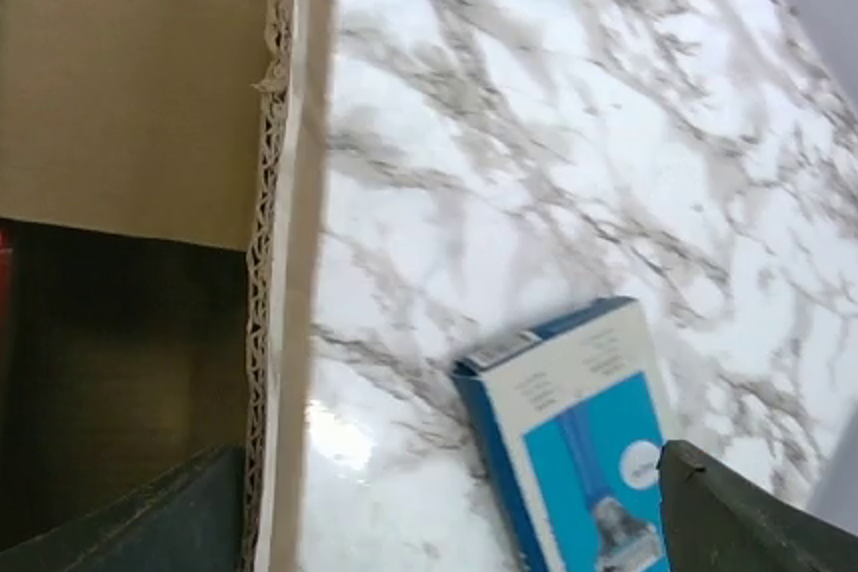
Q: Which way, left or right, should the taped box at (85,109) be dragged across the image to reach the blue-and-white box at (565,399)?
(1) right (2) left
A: 1
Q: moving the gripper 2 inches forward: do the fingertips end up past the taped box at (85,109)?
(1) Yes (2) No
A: 2
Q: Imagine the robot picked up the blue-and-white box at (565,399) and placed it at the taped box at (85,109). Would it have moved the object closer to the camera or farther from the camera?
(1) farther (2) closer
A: 2
